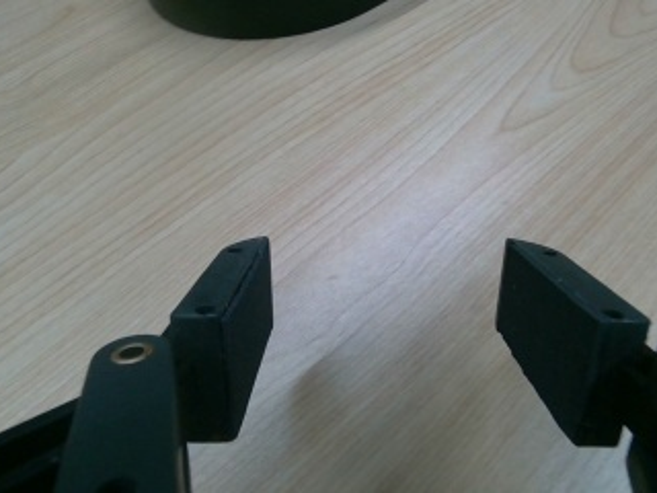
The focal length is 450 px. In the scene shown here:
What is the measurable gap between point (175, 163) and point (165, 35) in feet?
0.29

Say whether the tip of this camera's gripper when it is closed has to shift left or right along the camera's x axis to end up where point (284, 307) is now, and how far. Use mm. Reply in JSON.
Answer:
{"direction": "left", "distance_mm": 26}

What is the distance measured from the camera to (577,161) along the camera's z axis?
148 millimetres

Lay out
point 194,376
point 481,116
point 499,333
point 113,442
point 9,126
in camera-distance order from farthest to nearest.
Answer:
point 9,126 > point 481,116 > point 499,333 > point 194,376 > point 113,442

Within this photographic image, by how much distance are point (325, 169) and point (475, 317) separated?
0.238 feet

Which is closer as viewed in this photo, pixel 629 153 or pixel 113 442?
pixel 113 442

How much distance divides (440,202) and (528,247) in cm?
5.7

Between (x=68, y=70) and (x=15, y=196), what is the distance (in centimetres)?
7.5

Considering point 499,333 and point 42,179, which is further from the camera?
point 42,179

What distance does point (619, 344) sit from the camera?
66mm

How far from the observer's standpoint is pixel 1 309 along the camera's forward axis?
142mm

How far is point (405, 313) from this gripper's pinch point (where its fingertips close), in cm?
1.9

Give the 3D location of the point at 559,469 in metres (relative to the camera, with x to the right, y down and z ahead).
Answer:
(0.053, 0.052, 0.101)

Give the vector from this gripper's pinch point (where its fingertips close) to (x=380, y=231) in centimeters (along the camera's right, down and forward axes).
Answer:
(0.3, -1.2, 2.9)

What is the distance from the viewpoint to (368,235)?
0.14m

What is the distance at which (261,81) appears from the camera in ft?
0.62

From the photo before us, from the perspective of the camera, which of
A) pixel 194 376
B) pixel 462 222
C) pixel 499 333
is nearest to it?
pixel 194 376

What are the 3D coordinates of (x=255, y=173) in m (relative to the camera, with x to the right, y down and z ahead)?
(-0.026, -0.026, 0.161)

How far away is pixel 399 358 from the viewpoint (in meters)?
0.12

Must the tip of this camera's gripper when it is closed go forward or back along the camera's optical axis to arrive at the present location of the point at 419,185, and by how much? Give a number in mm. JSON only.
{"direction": "forward", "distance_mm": 37}

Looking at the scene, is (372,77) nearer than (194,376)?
No

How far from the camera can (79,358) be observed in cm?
13.0

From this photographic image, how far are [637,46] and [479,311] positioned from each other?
140 millimetres

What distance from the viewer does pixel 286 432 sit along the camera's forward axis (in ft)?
0.37

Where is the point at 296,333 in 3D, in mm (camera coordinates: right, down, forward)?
(-9, 25, 126)

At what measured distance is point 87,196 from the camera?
16.4 centimetres

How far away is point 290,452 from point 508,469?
0.170 ft
